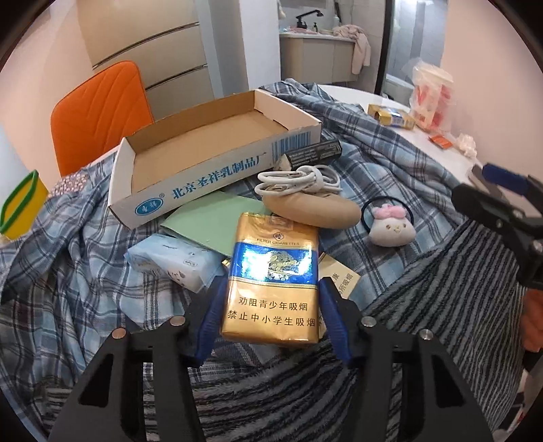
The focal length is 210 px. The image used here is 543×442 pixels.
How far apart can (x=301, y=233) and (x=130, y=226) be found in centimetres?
17.3

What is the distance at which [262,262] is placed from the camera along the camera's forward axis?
0.125 m

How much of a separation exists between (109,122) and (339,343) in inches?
22.71

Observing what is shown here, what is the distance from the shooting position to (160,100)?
30.36 inches

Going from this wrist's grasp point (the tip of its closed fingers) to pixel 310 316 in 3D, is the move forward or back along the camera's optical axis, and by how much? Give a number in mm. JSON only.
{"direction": "back", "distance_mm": 28}

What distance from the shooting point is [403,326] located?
0.103m

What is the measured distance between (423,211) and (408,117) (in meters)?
0.233

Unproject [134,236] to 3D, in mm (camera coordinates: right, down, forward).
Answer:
(-153, 11, 200)

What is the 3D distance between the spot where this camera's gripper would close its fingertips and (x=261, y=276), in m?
0.015

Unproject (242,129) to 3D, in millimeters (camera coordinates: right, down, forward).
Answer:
(-44, -151, 297)

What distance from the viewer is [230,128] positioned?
0.993 feet

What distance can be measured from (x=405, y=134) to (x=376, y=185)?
201mm

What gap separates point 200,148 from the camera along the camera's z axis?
0.274m

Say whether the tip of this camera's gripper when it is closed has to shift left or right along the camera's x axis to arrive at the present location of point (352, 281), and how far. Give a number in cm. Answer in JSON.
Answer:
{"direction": "right", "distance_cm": 6.1}

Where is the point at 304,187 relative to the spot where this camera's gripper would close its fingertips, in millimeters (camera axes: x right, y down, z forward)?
(25, -64, 22)

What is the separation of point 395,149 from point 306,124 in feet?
0.401

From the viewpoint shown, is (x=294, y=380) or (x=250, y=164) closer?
(x=294, y=380)

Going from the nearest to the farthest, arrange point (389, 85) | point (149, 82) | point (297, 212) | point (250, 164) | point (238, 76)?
1. point (297, 212)
2. point (250, 164)
3. point (149, 82)
4. point (238, 76)
5. point (389, 85)

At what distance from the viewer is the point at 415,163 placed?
0.208 m

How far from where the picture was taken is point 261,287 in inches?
4.46

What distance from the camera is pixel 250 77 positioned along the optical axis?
1008 millimetres

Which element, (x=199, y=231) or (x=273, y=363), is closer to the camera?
(x=273, y=363)

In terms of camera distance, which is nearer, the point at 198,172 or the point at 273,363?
the point at 273,363

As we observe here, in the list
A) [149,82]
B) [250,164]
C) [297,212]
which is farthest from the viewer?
[149,82]

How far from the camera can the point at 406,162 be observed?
0.215 m

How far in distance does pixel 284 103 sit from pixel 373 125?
0.130 metres

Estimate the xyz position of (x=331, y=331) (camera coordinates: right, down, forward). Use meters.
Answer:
(0.027, 0.047, 0.083)
